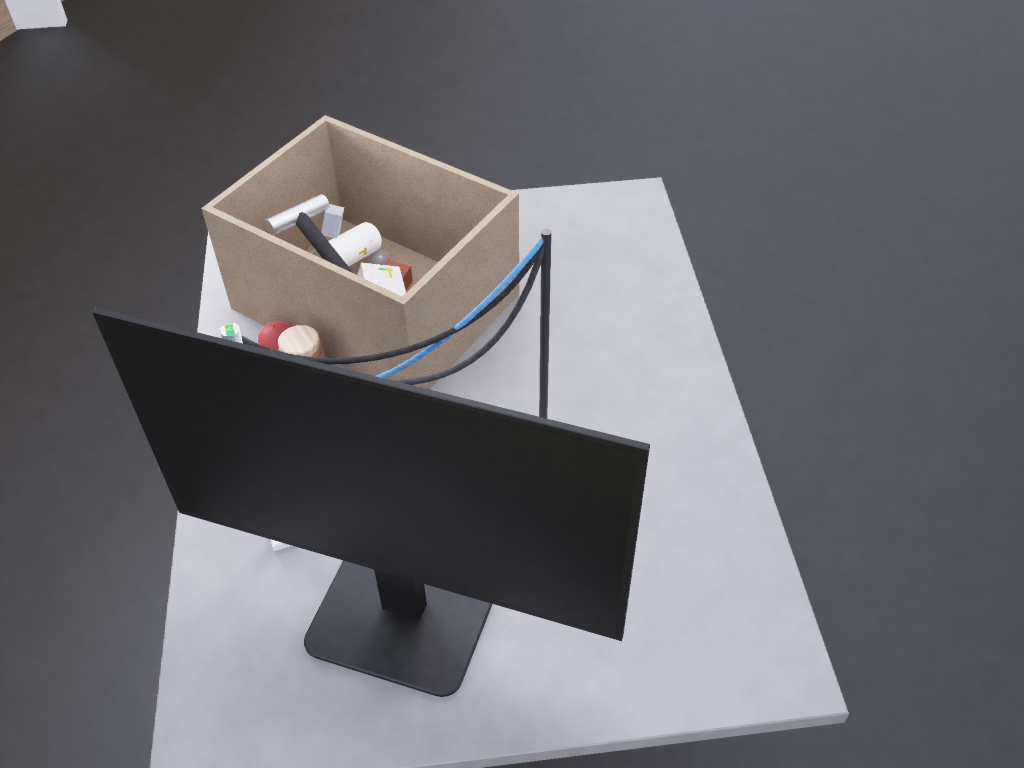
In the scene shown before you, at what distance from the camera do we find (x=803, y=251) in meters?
3.093

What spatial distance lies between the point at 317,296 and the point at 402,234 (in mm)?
317

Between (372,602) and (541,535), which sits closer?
(541,535)

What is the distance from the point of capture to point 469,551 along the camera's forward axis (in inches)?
47.64

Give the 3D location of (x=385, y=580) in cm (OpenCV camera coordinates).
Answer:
(-16.3, 25.3, 135.2)

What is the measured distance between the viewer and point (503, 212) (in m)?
1.649

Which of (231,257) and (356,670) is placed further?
(231,257)

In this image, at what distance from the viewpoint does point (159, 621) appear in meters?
2.310

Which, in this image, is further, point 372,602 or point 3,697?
point 3,697

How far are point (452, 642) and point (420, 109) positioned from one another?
2573 mm

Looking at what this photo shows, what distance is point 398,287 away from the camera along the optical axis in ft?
5.699

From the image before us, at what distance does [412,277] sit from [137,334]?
796 millimetres

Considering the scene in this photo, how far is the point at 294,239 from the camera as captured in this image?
186.8 centimetres

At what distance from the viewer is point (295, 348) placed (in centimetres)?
161.7

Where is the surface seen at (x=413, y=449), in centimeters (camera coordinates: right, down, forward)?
(-10.3, 6.8, 109.5)

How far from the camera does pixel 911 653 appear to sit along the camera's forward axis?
223.8 centimetres

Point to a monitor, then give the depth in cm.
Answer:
(390,495), 117.7 cm

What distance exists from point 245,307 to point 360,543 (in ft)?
2.150
